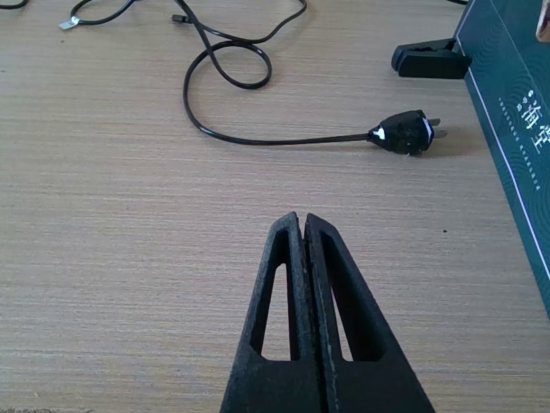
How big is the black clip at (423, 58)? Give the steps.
Physical size ~ 6.4 cm
Edges: (392, 58), (471, 58)
Size in the image = 471 - 392 = 79 px
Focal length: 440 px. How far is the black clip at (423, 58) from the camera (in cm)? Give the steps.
Depth = focal length * physical size / size in the image = 440 * 6.4 / 79 = 35.6 cm
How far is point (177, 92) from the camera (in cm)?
35.1
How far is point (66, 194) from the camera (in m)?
0.293
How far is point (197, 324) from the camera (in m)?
0.246
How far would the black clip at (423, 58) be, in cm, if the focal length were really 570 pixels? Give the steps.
Depth = focal length * physical size / size in the image = 570 * 6.4 / 79 = 46.2 cm
